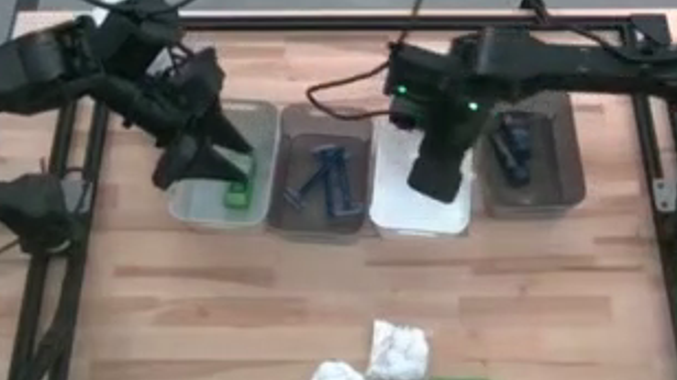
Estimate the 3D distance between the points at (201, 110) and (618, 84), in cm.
46.3
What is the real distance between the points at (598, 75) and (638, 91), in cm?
4.2
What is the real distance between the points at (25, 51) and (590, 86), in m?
0.564
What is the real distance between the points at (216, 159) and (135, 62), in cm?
13.5
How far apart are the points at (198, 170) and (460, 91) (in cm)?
29.9
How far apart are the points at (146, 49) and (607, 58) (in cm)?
46.3
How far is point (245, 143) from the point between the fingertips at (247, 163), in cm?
3.0
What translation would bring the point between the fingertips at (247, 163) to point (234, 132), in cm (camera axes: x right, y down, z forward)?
-1.8, -3.6, 1.2
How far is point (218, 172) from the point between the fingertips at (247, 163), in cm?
5.1
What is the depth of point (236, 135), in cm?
83.7
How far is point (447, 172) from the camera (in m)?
0.862
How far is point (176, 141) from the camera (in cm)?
71.5
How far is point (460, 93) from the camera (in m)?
0.762
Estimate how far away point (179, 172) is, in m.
0.714
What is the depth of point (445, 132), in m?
0.869
